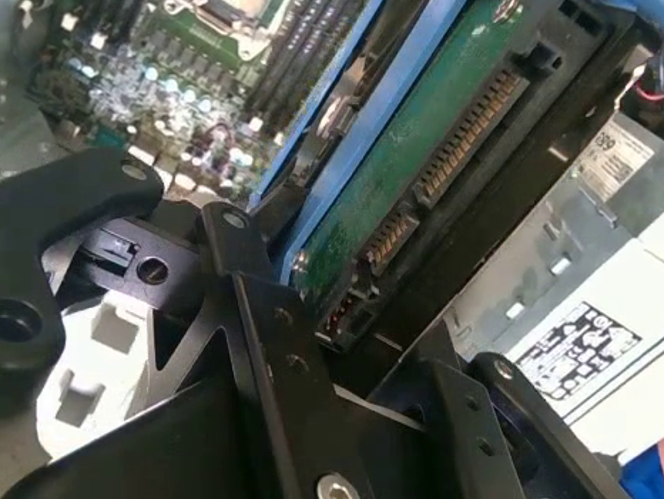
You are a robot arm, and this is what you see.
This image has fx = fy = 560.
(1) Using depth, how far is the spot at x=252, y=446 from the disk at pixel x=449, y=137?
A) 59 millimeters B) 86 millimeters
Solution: A
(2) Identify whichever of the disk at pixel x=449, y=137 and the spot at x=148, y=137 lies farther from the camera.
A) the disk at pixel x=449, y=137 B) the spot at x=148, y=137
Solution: B
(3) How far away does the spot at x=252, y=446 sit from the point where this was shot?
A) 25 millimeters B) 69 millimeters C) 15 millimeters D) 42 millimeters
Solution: B
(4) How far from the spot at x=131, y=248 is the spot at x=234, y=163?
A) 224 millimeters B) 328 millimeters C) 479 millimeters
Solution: B
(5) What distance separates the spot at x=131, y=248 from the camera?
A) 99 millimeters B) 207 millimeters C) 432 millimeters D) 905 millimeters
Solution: A
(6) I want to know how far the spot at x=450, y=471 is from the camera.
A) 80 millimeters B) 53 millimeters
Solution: A
